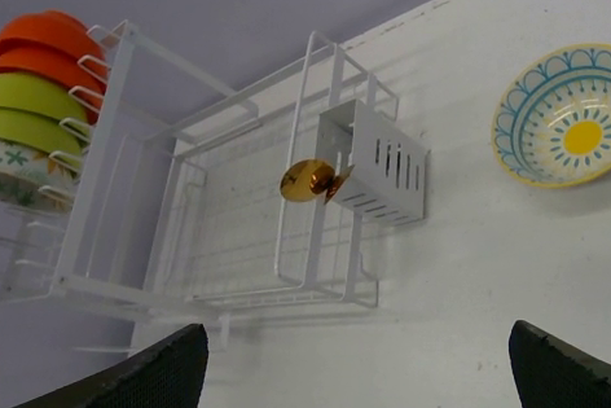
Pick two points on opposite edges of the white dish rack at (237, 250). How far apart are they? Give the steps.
Physical span: about 34.6 cm
Edge pixels: (86, 152), (422, 215)
Apparent span = sqrt((422 - 86)^2 + (215 - 152)^2) = 342 px
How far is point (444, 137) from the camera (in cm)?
54.0
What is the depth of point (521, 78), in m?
0.432
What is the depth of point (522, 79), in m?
0.433
